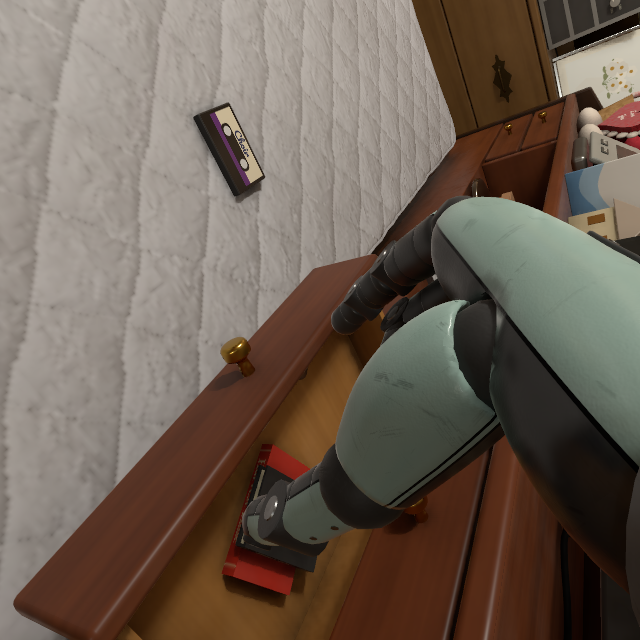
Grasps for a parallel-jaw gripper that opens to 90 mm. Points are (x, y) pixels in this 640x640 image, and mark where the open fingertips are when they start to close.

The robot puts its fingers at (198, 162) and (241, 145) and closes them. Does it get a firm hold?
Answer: No

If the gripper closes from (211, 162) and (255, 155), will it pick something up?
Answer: Yes

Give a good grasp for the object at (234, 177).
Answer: [[243, 126], [257, 194]]

